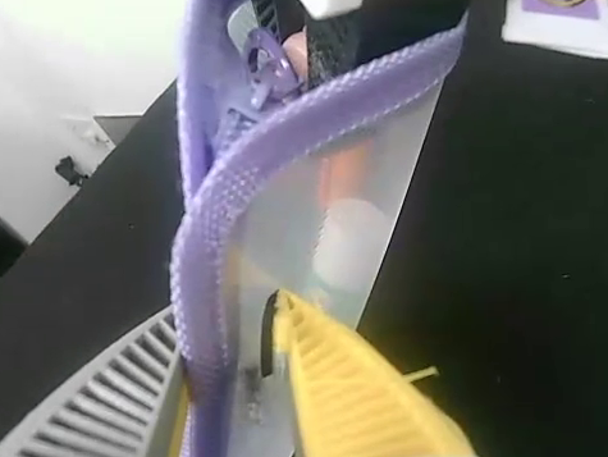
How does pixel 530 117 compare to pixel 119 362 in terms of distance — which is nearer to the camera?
pixel 119 362

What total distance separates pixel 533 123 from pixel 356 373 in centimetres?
31.4

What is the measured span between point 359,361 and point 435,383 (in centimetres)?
19.4

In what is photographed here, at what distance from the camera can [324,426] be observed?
0.301ft

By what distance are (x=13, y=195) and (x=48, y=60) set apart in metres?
0.434

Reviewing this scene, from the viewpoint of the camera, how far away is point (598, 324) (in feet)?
0.878

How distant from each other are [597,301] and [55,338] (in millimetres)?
357

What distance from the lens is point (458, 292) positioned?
31.2 cm

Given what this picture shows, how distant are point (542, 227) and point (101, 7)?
1.132 m

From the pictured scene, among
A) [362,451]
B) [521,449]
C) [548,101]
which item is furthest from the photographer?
[548,101]

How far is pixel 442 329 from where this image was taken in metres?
0.301

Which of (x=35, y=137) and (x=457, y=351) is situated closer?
(x=457, y=351)

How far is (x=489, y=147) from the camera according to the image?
37.2 centimetres

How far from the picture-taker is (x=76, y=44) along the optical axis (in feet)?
4.381

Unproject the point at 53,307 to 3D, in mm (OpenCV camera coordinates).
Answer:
(-199, 63, 455)

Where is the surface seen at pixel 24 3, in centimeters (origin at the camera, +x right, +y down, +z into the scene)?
(-64.0, -51.7, 129.9)

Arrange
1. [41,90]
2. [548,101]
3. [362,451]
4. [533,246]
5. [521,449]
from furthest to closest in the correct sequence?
1. [41,90]
2. [548,101]
3. [533,246]
4. [521,449]
5. [362,451]

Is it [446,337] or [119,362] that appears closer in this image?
[119,362]

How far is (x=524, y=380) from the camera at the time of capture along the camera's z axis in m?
0.266

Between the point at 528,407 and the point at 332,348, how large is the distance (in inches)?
7.29

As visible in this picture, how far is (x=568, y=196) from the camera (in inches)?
12.66

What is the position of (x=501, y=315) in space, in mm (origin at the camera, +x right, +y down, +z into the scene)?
(96, 42, 292)

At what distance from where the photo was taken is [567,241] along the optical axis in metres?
0.303
